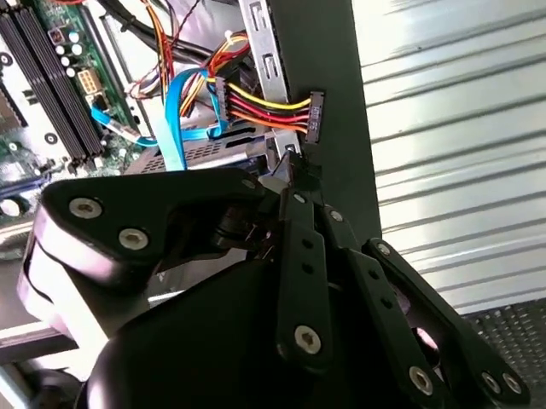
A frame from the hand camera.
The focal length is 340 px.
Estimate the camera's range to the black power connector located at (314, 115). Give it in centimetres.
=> Close to 15.6 centimetres.
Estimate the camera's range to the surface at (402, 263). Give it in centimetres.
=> The depth is 11.8 centimetres.
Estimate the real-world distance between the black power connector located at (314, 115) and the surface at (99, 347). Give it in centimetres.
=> Looks like 12.6 centimetres.
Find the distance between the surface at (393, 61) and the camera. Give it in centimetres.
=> That's 32.0 centimetres.
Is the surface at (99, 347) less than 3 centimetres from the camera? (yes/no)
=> no
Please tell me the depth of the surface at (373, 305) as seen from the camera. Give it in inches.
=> It's 3.2 inches away.
